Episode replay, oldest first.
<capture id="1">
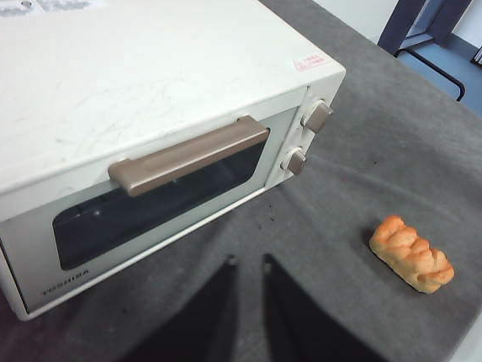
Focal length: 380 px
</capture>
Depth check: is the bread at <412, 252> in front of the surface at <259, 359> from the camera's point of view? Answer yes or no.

No.

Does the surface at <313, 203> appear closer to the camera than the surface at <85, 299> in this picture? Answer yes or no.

No.

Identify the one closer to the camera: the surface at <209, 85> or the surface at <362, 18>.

surface at <209, 85>

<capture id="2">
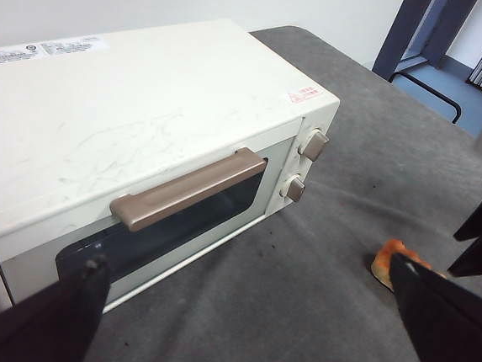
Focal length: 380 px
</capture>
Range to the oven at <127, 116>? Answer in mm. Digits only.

322

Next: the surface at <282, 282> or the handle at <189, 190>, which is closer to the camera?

handle at <189, 190>

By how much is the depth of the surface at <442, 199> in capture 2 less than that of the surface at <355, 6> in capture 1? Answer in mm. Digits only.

661

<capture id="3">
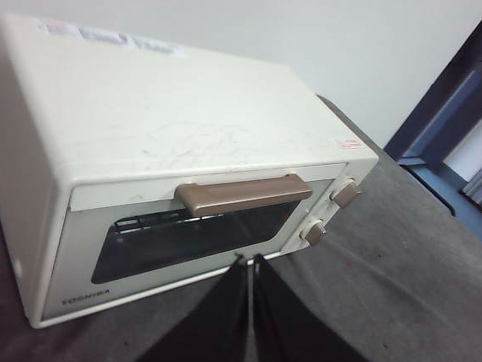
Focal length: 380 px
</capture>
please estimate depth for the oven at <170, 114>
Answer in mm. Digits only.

327

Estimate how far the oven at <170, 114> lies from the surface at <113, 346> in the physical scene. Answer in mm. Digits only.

229

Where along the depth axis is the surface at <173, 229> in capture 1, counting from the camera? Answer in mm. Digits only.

428

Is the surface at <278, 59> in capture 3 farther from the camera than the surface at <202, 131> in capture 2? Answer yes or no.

Yes.

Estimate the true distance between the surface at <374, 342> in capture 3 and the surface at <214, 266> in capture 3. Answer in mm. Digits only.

249

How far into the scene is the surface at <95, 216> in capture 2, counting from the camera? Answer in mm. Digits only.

275

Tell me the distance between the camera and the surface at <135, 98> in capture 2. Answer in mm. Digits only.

342

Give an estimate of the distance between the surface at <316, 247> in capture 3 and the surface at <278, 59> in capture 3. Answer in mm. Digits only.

548

